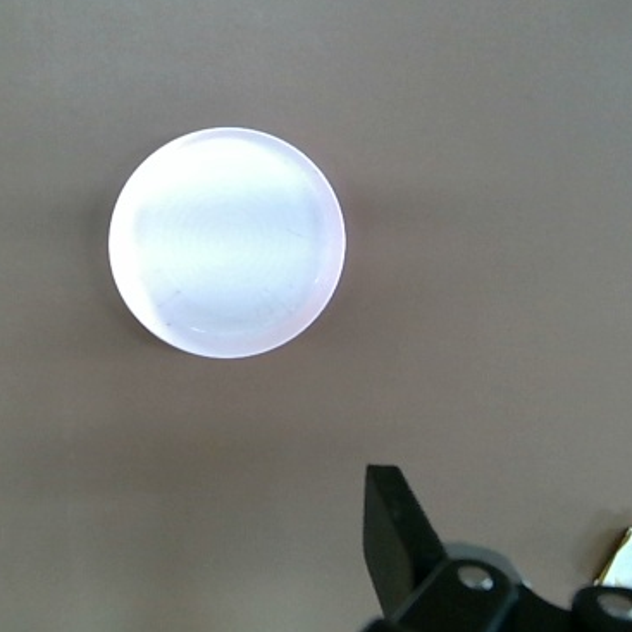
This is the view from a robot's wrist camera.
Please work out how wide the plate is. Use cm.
18.6 cm
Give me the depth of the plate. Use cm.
53.5 cm
